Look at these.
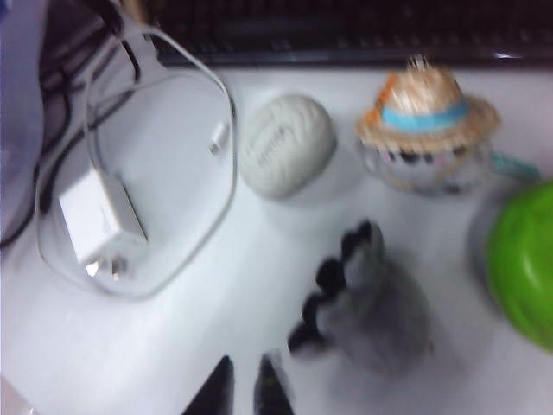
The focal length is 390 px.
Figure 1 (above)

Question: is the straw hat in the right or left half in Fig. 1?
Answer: right

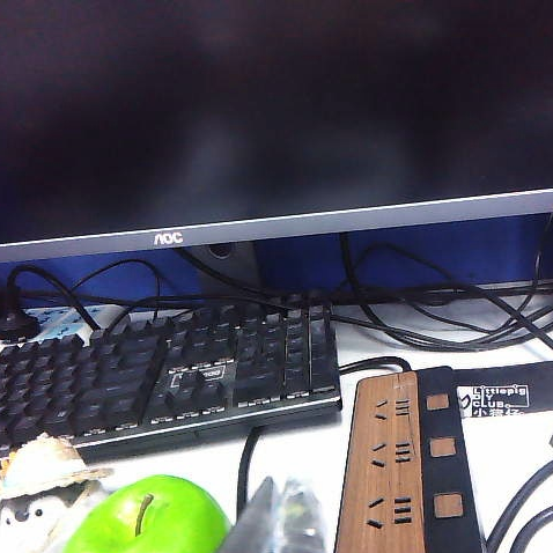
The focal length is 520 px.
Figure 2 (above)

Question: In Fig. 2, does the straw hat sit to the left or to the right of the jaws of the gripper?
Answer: left

